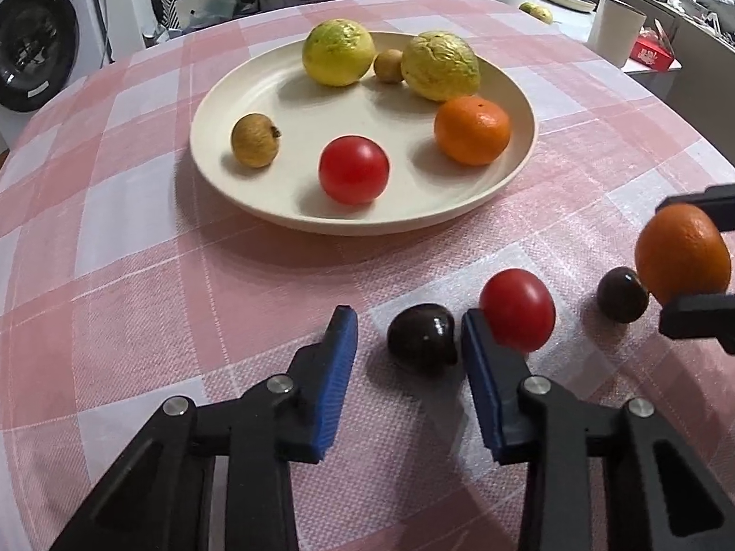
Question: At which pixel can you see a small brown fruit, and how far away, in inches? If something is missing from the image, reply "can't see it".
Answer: x=253, y=141, 6.4 inches

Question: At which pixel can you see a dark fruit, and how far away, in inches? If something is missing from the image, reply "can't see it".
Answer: x=422, y=338, 4.3 inches

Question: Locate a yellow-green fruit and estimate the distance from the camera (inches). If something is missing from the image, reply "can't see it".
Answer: x=337, y=52, 7.9 inches

